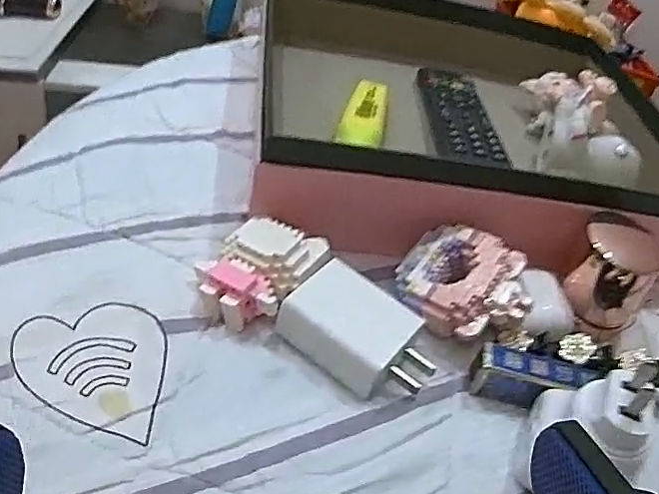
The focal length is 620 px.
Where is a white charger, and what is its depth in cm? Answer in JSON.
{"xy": [338, 319], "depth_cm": 24.6}
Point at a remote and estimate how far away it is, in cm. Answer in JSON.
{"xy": [461, 126], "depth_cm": 37.3}
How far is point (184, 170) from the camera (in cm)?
33.1
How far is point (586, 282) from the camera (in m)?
0.27
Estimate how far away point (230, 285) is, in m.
0.25
